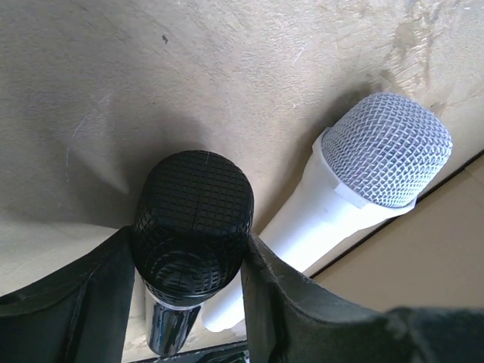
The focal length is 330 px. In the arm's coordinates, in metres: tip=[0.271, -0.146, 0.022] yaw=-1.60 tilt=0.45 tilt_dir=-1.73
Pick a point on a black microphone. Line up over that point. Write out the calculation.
Black microphone: at (196, 202)
Where the gripper would land: (176, 208)
Error right in the image ≈ -0.004 m
Error up in the image ≈ 0.050 m
Image right, in the arm's axes = (cos(yaw), sin(yaw)) = (cos(-1.60), sin(-1.60)) = (-0.029, -1.000)
Image up, in the arm's axes = (-sin(yaw), cos(yaw)) = (1.000, -0.029)
Move = error right · image right + error up · image up = -0.004 · (-0.029, -1.000) + 0.050 · (1.000, -0.029) = (0.050, 0.003) m
Goal = tip + move = (0.271, -0.146) + (0.050, 0.003) = (0.321, -0.143) m
Distance to move = √(0.050² + 0.003²) = 0.050 m
Already lined up (within 0.02 m)? 0.050 ≥ 0.02, so no
